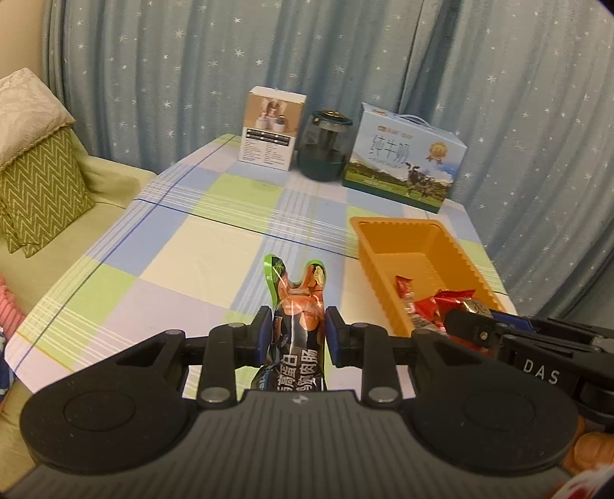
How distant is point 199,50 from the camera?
739mm

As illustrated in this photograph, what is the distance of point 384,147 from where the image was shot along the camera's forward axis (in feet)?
2.087

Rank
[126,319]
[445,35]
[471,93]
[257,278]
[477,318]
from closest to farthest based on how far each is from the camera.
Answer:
[477,318]
[126,319]
[257,278]
[445,35]
[471,93]

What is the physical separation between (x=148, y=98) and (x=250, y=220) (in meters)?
0.789

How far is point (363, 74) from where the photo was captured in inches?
27.28

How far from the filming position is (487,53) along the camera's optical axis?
1.887ft

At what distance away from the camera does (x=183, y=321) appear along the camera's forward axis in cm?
33.9

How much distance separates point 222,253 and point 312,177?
34.4 cm

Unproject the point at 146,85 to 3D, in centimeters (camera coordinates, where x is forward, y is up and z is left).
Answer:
(85.5, 60.1, 58.5)

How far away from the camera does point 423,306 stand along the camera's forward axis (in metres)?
0.416

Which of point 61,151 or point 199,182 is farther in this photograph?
point 61,151

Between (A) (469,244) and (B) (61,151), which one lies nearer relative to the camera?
(A) (469,244)

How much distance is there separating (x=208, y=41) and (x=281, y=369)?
3.160 ft

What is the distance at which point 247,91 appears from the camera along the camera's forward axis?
807 millimetres

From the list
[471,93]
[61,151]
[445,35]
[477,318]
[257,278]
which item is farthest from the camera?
[61,151]

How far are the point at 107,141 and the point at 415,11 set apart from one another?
1262 millimetres

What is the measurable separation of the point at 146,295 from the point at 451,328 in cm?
36.5

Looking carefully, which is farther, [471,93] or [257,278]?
[471,93]

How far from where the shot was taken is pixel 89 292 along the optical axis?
0.327 m

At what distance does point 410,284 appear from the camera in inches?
17.55

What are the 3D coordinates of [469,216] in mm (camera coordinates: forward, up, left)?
(908, 99, -615)

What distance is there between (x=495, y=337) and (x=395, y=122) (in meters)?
0.583

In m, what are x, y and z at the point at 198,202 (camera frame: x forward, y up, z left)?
(0.539, 0.081, 0.199)
